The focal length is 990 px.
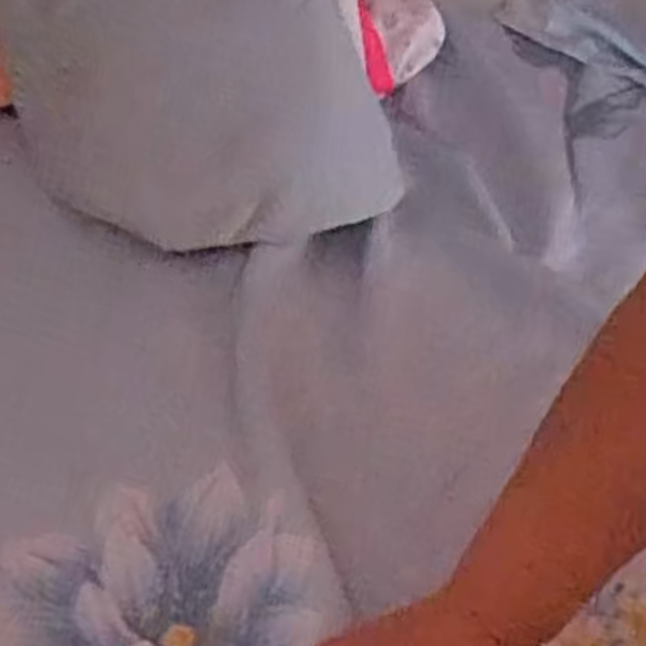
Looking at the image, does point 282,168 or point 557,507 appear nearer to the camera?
point 557,507

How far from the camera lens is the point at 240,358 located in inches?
25.36

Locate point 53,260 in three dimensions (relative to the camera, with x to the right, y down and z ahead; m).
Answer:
(-0.185, -0.043, 0.675)

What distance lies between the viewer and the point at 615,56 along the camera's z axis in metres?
0.83

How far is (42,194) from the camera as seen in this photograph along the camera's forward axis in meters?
0.69

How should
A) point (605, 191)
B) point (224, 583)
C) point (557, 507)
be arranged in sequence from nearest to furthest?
point (557, 507)
point (224, 583)
point (605, 191)

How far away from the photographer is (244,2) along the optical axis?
651 mm

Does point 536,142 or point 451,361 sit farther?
point 536,142

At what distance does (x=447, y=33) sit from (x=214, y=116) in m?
0.23

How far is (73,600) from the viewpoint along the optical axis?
0.55 metres

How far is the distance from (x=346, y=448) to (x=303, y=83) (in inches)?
9.73

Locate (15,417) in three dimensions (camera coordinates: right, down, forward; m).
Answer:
(-0.189, 0.057, 0.604)

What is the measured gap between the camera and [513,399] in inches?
26.04

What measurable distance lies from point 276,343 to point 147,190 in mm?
141

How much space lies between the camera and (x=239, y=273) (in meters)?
0.67

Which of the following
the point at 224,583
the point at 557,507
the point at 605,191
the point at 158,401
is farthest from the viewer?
the point at 605,191

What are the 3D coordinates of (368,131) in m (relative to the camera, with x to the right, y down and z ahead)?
(0.031, -0.134, 0.690)

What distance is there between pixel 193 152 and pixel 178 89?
4.4 centimetres

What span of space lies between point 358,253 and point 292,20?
164 mm

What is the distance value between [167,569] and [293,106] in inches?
12.34

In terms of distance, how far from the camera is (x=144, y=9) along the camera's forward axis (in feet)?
2.14

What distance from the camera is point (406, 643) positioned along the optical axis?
1.619 ft

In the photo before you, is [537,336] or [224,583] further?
[537,336]
